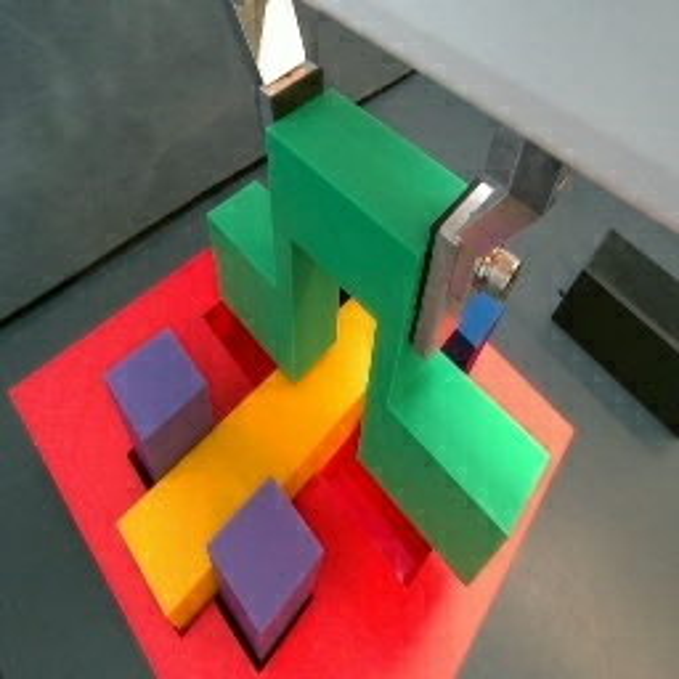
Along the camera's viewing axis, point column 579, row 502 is 291 millimetres out.
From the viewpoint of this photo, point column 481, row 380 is 261 millimetres away.
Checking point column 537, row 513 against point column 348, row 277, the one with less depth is point column 348, row 277.
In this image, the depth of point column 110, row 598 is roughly 226 millimetres.
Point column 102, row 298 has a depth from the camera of 314 millimetres.
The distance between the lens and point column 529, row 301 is 375 millimetres.
